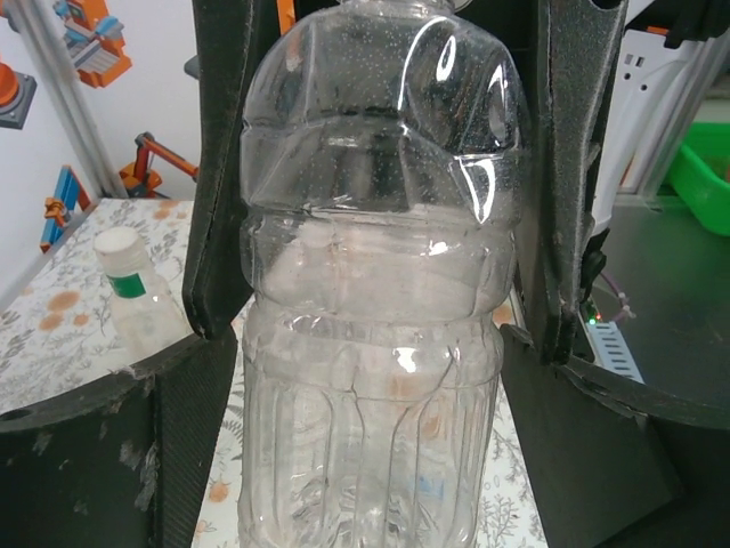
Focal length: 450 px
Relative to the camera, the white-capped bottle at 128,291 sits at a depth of 0.418 m.
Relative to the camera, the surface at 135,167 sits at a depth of 0.861 m.
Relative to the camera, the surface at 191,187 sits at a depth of 0.887 m.
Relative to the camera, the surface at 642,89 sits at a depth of 0.407 m.
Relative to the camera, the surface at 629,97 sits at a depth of 0.410 m.
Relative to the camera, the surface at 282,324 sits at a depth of 0.090 m.
